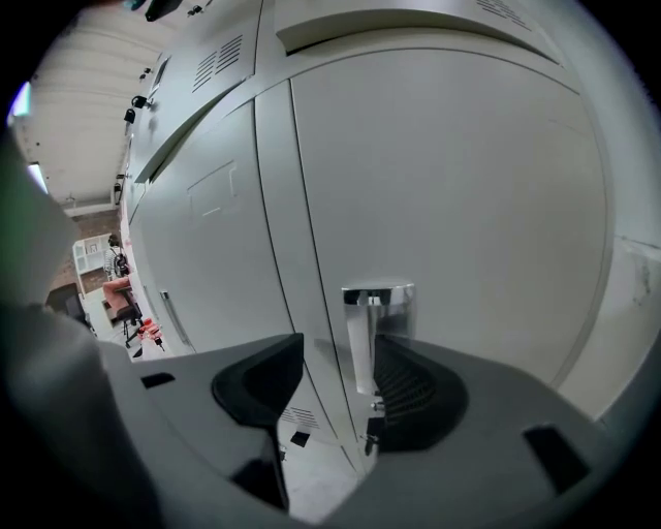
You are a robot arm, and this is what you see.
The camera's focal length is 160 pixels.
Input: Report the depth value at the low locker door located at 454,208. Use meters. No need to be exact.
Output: 0.07 m
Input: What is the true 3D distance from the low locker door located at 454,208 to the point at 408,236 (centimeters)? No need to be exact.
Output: 3 cm
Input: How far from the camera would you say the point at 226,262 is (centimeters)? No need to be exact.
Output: 11 cm
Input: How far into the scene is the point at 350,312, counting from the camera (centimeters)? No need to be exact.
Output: 10 cm
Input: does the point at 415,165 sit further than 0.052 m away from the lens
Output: yes
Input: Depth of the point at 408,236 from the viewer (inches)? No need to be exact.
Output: 3 in
